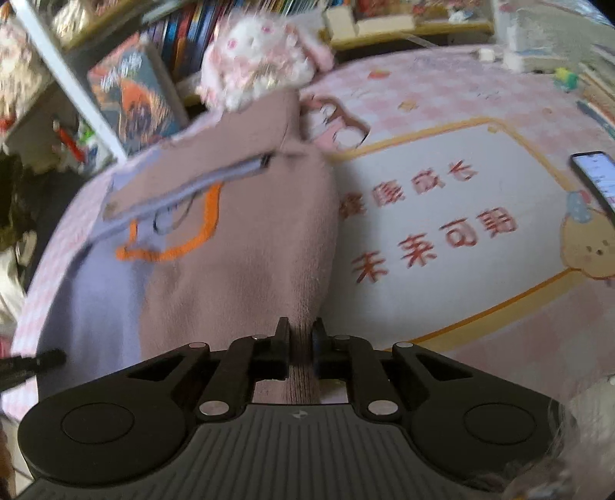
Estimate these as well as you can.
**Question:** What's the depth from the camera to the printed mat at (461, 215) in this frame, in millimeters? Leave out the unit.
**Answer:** 190

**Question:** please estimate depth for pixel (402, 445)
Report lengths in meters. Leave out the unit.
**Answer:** 0.043

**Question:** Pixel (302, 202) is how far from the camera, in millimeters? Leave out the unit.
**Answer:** 202

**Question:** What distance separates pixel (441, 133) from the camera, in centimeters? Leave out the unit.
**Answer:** 25.1

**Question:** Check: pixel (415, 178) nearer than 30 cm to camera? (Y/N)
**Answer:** Y

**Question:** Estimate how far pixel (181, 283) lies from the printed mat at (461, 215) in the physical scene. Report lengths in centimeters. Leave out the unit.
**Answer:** 22.0

